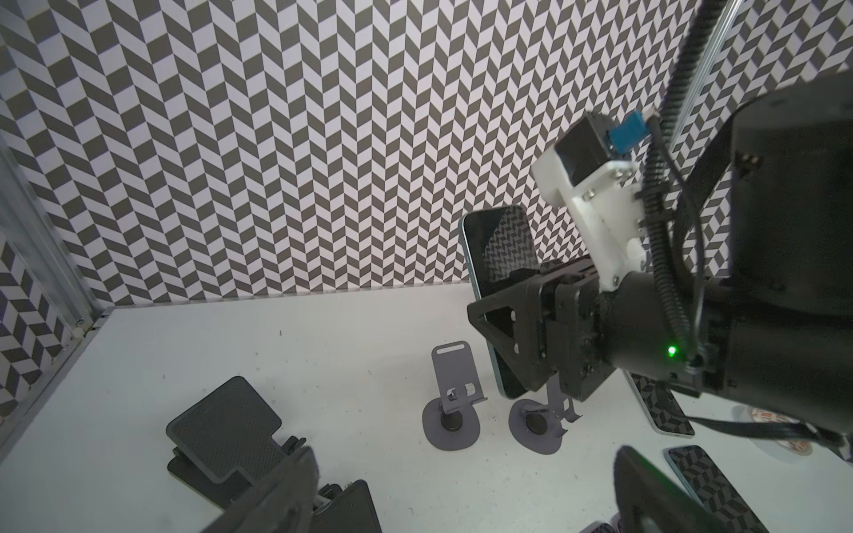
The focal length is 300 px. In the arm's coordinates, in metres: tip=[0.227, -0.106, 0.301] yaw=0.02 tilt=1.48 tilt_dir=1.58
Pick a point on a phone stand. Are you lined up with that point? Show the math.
Phone stand: at (451, 423)
Spot straight below the gripper: below the picture
Error right in the picture ≈ 0.040 m
Error up in the picture ≈ 0.213 m
Picture right, in the arm's axes = (cos(yaw), sin(yaw)) = (cos(0.02), sin(0.02)) = (1.000, 0.020)
Picture up, in the arm's axes = (-sin(yaw), cos(yaw)) = (-0.020, 1.000)
Move = error right * picture right + error up * picture up = 0.040 * (1.000, 0.020) + 0.213 * (-0.020, 1.000) = (0.036, 0.214) m
New position = tip + move = (0.227, -0.106) + (0.036, 0.214) = (0.263, 0.108) m
Length of the move = sqrt(0.036^2 + 0.214^2) = 0.217 m
Lined up (within 0.02 m)? 0.217 >= 0.02, so no
